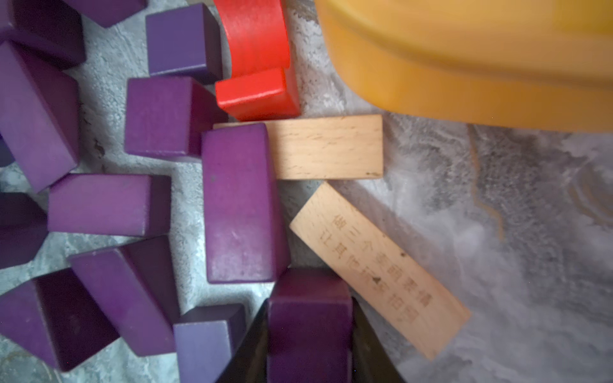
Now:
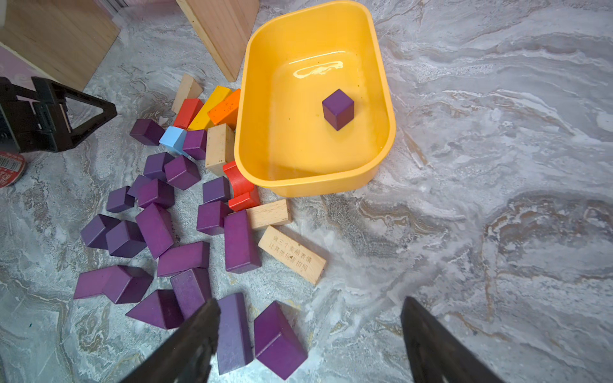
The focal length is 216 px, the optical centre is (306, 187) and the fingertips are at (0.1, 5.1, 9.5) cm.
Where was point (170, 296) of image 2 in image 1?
[75, 287]
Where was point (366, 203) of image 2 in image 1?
[594, 177]
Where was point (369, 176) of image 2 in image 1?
out of view
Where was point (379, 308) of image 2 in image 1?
out of view
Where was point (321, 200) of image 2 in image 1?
[468, 139]
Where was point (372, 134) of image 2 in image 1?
out of view
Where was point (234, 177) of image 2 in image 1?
[236, 15]
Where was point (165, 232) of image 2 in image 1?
[51, 132]
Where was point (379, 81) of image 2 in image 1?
out of view
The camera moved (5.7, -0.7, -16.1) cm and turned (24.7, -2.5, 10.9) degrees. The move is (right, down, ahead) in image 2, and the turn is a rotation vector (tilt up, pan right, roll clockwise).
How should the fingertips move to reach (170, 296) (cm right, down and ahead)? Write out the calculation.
Same point in image 1: (75, 287)
Lens distortion: small
Corrected for the turn = (75, 287) rotated by (-24.7, 2.5, -10.9) degrees = (38, 498)
Parallax in y = 498 - 296 = 202 px
Pixels from centre = 498 - 187 = 311 px
Depth = (focal length * move down - pixels from centre * move ahead) / parallax = (216 * (-0.7) - 311 * (-16.1)) / 202 = (-151.2 - (-5007.1)) / 202 = 4855.9 / 202 = 24.0 cm
Right of the camera ~ -15.1 cm
Down from the camera ~ 11.4 cm
Offset = (right, down, depth) - fingertips = (-15.1, 11.4, 24.0) - (0.1, 5.1, 9.5) = (-15.2, 6.3, 14.5) cm
Between the fingers? no
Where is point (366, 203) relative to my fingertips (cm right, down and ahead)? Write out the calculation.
Same point in image 1: (594, 177)
Lens distortion: small
Corrected for the turn = (594, 177) rotated by (-24.7, 2.5, -10.9) degrees = (629, 213)
Parallax in x = 629 - 366 = 263 px
Pixels from centre = 629 - 306 = 323 px
Depth = (focal length * move right - pixels from centre * move ahead) / parallax = (216 * 5.7 - 323 * (-16.1)) / 263 = (1231.2 - (-5200.3)) / 263 = 6431.5 / 263 = 24.5 cm
Right of the camera = (x - centre x) * depth / focal length = (366 - 306) * 24.5 / 216 = 6.8 cm
Down from the camera = (y - centre y) * depth / focal length = (203 - 187) * 24.5 / 216 = 1.8 cm
Offset = (right, down, depth) - fingertips = (6.8, 1.8, 24.5) - (0.1, 5.1, 9.5) = (6.7, -3.3, 15.0) cm
Between the fingers? no
